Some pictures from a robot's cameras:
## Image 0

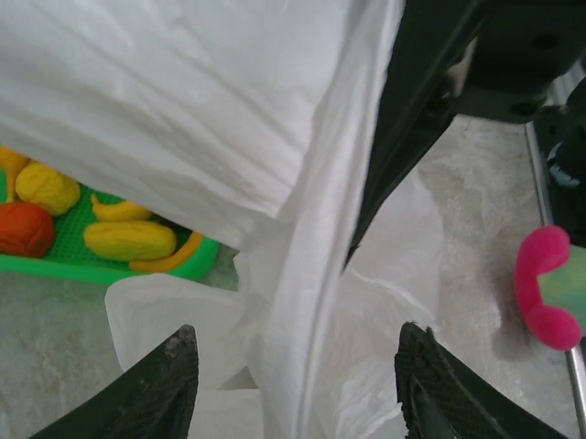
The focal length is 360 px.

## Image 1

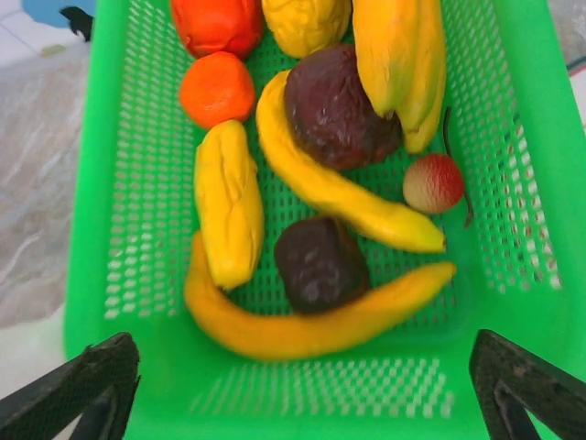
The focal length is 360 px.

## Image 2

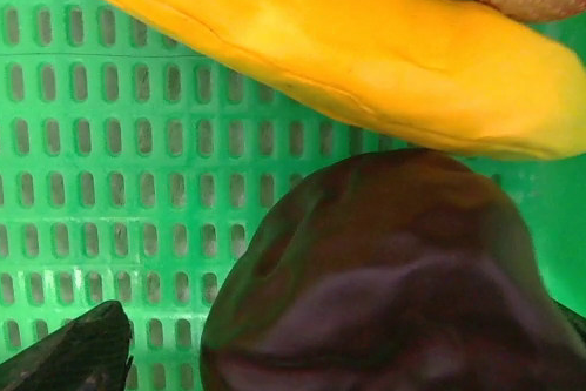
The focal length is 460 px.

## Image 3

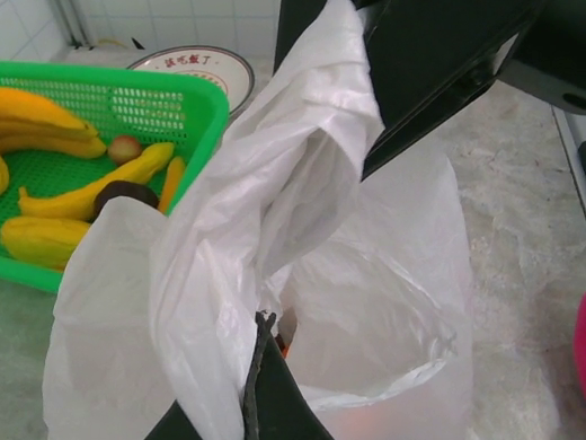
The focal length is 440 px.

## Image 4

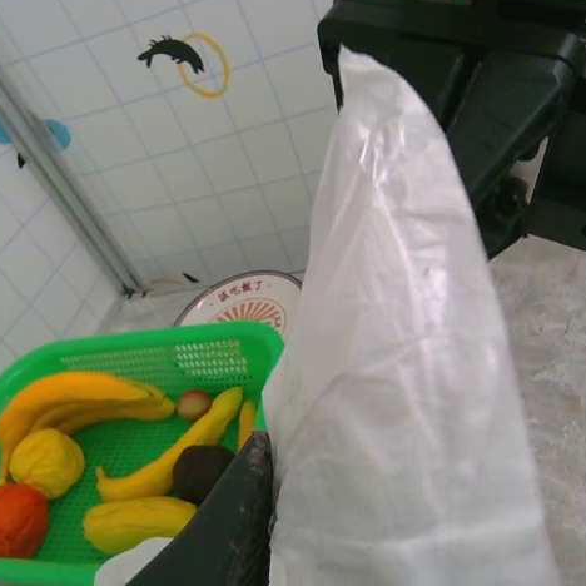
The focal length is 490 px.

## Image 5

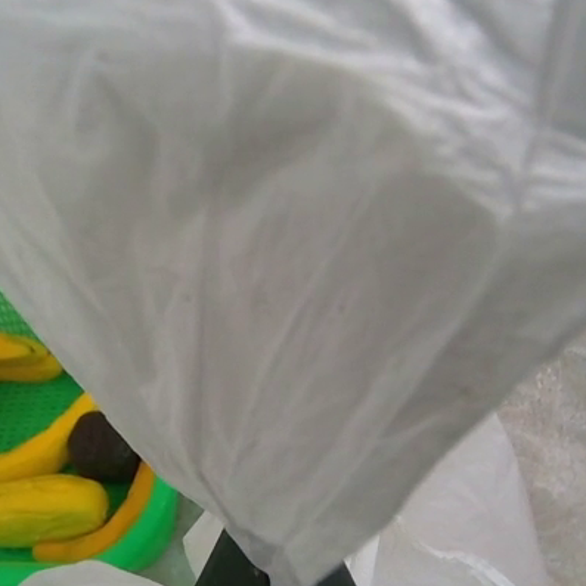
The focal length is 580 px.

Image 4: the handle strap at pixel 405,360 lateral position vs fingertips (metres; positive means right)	0.012
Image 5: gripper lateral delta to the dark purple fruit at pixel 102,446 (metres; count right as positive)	-0.124
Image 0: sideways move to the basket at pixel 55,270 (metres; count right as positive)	-0.242
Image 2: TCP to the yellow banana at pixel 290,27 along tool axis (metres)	0.020
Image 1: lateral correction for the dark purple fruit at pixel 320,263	right
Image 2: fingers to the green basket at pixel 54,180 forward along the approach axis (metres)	0.040
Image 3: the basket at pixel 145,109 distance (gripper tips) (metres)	0.439
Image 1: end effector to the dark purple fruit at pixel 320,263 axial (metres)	0.104
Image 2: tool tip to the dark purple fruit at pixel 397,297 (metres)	0.031
